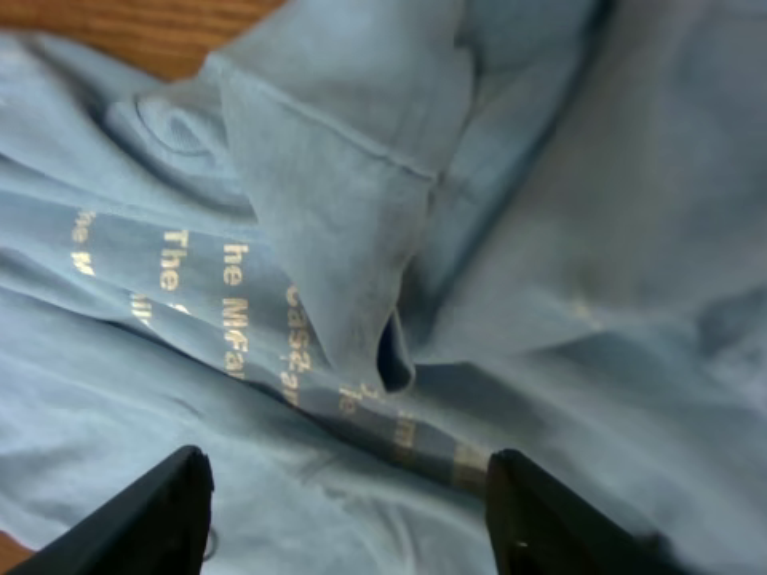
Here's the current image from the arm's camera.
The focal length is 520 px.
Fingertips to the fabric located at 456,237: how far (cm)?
6.3 centimetres
